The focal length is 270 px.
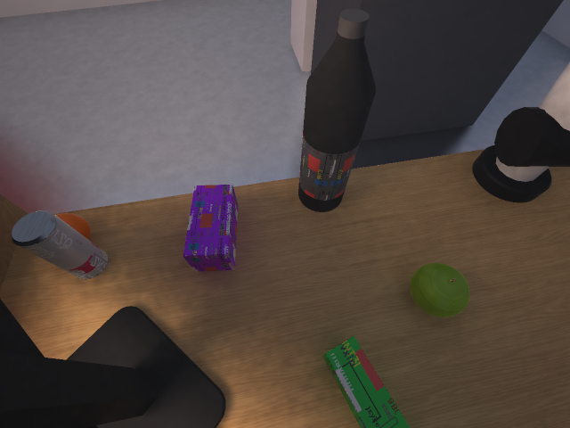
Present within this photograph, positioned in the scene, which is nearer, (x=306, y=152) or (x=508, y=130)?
(x=306, y=152)

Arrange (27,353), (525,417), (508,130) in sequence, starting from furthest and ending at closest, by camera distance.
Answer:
(508,130)
(525,417)
(27,353)

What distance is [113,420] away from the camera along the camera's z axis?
28.8 cm

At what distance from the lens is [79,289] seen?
1.458ft

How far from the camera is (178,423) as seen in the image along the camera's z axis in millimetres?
346

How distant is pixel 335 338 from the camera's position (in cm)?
40.7

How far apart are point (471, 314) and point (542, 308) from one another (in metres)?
0.12

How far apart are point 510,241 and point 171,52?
7.397ft

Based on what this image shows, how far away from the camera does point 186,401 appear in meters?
0.36

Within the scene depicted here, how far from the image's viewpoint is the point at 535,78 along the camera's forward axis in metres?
1.81

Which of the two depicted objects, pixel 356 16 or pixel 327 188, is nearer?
pixel 356 16

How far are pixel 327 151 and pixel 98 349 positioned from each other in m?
0.43

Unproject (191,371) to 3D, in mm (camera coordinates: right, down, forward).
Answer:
(-128, 215, 375)

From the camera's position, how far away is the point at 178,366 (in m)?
0.38

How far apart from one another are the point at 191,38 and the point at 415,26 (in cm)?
168.9

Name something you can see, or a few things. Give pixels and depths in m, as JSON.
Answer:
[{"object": "bottle", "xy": [336, 114], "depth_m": 0.337}, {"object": "box", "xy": [212, 228], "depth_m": 0.429}, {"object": "can", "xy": [59, 244], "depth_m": 0.368}]

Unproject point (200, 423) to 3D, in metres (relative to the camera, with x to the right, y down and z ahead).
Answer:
(-0.106, 0.264, 0.345)

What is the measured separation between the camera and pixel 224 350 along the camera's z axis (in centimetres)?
39.8
